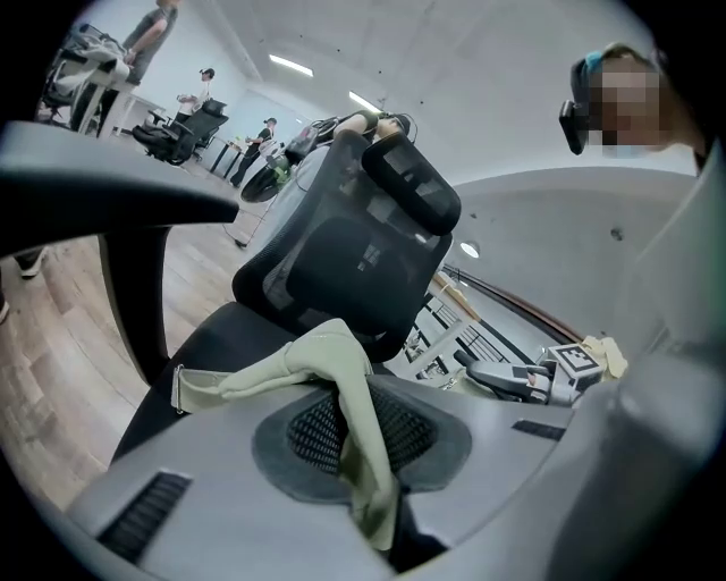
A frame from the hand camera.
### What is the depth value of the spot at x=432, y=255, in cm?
55.2

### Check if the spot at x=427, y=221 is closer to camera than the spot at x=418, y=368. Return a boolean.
true

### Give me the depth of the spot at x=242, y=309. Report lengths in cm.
31.6

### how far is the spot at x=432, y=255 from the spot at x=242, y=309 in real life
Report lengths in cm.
56.9

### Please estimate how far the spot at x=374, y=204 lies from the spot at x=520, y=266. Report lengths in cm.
503.7

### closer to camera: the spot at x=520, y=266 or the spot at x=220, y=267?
spot at x=220, y=267

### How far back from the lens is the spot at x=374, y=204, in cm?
44.3

